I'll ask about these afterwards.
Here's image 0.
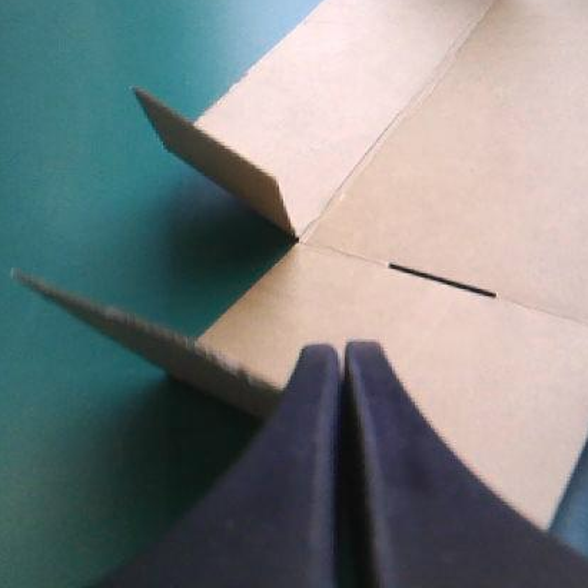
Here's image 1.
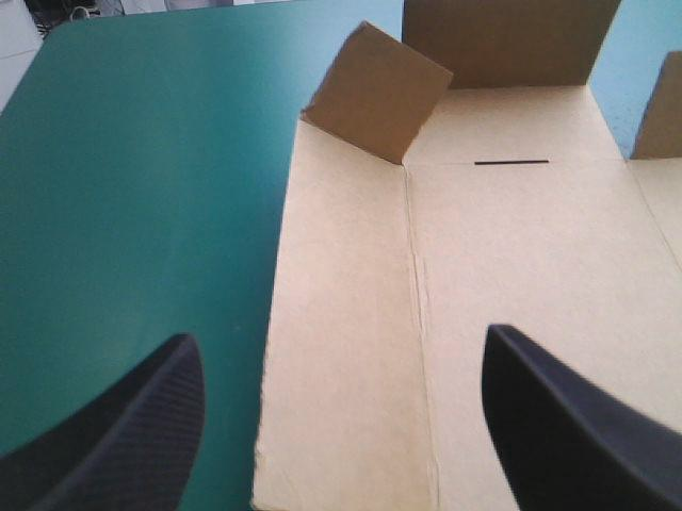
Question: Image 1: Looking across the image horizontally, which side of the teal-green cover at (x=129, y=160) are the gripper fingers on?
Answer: right

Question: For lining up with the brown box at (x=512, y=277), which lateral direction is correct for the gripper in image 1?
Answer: right

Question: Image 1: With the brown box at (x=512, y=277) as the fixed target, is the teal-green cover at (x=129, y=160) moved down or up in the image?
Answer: down

